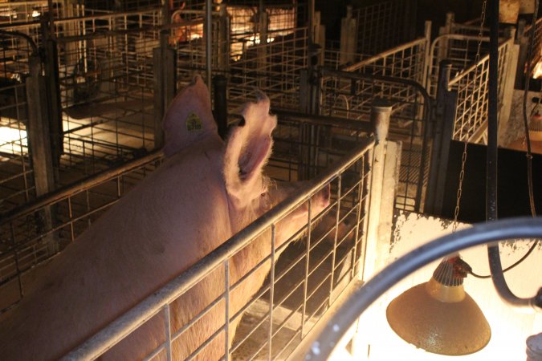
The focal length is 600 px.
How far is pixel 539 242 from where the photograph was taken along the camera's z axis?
2.27 meters

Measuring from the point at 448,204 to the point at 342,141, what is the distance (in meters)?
1.01

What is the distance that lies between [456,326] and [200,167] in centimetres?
82

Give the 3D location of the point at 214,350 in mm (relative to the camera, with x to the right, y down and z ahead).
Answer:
(-163, 494, 1757)

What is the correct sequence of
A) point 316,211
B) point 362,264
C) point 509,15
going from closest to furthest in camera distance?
point 316,211
point 362,264
point 509,15

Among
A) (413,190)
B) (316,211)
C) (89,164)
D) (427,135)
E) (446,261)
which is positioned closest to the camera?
(446,261)

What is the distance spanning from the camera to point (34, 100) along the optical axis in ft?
11.6

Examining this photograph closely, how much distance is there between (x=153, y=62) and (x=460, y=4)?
613 centimetres

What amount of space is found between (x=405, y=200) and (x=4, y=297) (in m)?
2.34

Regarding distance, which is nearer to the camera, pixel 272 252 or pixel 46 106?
pixel 272 252

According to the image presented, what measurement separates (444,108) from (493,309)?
47.6 inches

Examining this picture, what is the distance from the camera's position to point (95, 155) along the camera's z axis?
5.55m

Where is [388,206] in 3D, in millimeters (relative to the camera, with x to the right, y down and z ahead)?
(480, 107, 2473)

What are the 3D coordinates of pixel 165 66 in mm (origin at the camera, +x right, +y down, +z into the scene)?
(-698, -759, 4008)

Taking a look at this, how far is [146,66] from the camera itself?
22.4ft

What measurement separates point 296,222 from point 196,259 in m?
0.53

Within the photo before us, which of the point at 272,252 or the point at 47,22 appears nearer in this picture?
the point at 272,252

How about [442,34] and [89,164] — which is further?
[442,34]

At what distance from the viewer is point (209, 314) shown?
1.69 metres

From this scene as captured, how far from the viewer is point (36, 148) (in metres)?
3.58

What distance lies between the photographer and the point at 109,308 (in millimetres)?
1420

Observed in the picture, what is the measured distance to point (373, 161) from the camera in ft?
7.70

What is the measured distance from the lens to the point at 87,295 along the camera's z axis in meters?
1.42
